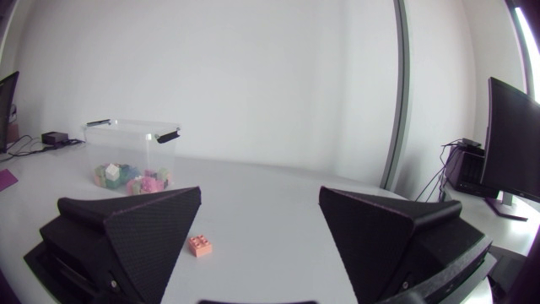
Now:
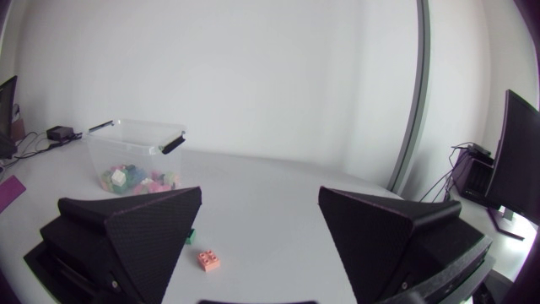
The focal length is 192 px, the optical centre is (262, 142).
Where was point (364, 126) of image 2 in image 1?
[351, 129]
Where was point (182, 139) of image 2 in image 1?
[177, 135]
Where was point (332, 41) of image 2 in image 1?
[317, 50]
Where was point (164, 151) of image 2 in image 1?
[159, 140]
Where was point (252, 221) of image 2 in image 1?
[245, 213]
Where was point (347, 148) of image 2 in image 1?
[336, 152]
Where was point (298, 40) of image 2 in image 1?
[285, 49]
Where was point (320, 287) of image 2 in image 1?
[320, 271]
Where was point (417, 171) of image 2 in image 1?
[409, 173]
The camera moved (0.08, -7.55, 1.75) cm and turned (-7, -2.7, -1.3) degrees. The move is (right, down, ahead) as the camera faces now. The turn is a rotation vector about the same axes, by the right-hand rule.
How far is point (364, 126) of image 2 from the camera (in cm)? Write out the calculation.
In image 1: (351, 129)
Lens distortion: too large to triangulate
Depth ~ 77.3 cm
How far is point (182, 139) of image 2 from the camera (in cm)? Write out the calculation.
In image 1: (177, 135)
Lens distortion: too large to triangulate
Depth ~ 46.0 cm
